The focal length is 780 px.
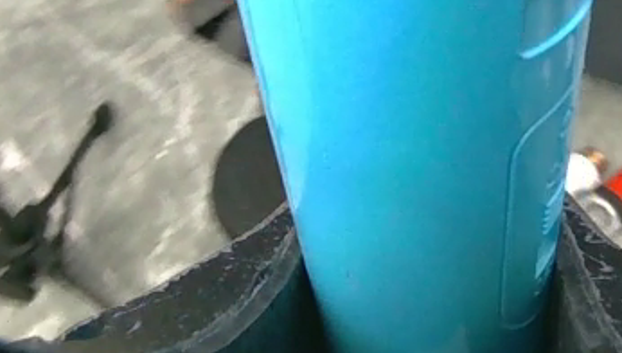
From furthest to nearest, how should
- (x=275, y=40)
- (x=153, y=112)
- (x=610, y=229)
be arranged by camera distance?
(x=153, y=112), (x=610, y=229), (x=275, y=40)

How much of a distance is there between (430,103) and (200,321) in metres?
0.04

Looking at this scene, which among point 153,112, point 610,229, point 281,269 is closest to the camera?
point 281,269

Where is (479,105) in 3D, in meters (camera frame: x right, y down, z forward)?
(0.014, -0.006, 0.063)

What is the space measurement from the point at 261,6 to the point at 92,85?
530mm

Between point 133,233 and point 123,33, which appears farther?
point 123,33

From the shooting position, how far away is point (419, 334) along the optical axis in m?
0.09

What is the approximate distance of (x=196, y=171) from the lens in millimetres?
543

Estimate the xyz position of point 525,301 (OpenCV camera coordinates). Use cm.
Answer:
(2.5, 1.5, 8.9)

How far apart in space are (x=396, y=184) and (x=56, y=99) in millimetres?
530

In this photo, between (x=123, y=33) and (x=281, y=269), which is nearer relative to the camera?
(x=281, y=269)

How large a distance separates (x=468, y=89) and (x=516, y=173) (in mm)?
14

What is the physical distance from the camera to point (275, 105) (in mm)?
72

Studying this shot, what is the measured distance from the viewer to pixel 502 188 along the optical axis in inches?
2.84

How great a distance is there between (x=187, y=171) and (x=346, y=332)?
0.45 metres

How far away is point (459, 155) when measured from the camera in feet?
0.22

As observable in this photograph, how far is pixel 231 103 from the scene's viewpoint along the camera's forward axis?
1.846 feet

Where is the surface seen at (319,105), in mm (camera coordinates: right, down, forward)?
(1, -6, 67)

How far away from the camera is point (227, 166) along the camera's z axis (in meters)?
0.53

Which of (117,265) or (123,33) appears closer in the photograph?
(117,265)

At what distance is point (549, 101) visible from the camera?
6.7 centimetres

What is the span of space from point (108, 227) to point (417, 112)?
1.589ft

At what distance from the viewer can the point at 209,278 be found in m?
0.10
